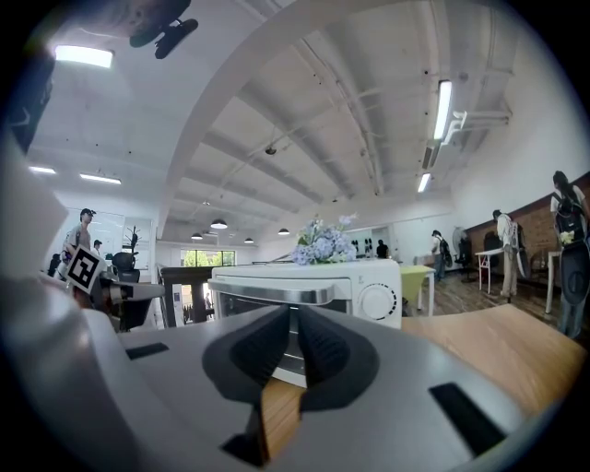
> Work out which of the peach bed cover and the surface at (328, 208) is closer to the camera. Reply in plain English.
I can't tell, because I don't see any peach bed cover.
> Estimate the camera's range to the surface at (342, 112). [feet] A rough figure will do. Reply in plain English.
Depth: 7ft.
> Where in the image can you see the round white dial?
(377, 301)
